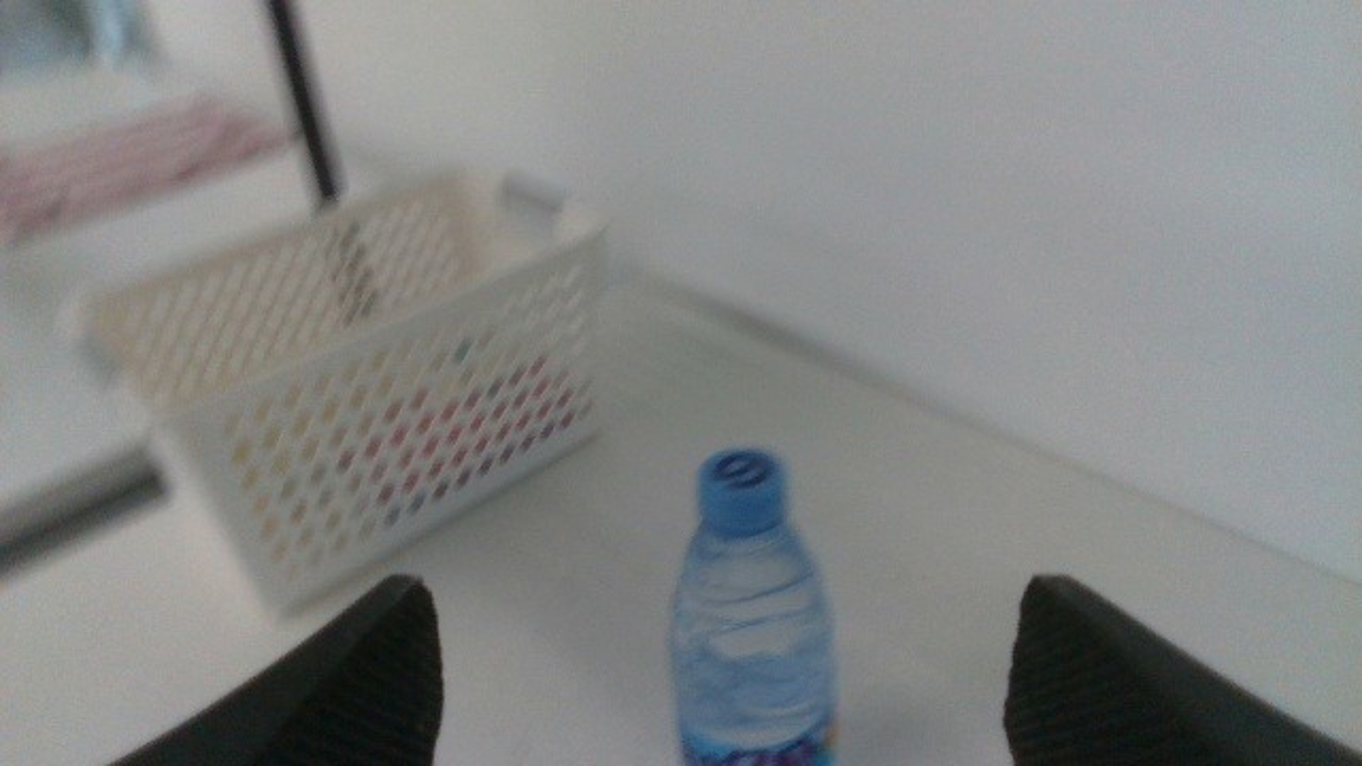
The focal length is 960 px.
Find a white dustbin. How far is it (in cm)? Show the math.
Position in the image: (364, 364)
Opposite edges: (185, 461), (596, 219)
Size in the image = √((596 − 185)² + (461 − 219)²) = 477 px
Real size ≈ 26.4 cm
Distance = focal length × real size ÷ size in the image = 960 × 26.4 ÷ 477 = 53.1 cm
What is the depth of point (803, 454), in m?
0.616
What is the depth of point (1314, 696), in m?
0.418
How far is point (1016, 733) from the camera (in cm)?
11.6
